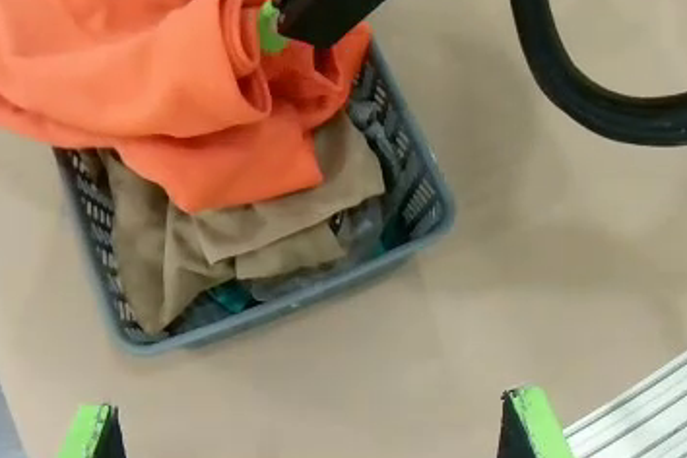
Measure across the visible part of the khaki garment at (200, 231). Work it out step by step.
Real size ≈ 15.8 cm
Edge pixels: (113, 245), (349, 208)
Size in pixels = √((349 − 113)² + (245 − 208)²) = 239 px
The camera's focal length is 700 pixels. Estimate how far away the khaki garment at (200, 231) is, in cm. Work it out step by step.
Depth = focal length × real size / size in pixels = 700 × 15.8 / 239 = 46.3 cm
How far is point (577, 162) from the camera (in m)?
0.55
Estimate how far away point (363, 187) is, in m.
0.44
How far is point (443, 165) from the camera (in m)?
0.56
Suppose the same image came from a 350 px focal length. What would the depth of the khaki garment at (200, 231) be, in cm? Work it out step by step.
Depth = focal length × real size / size in pixels = 350 × 15.8 / 239 = 23.1 cm
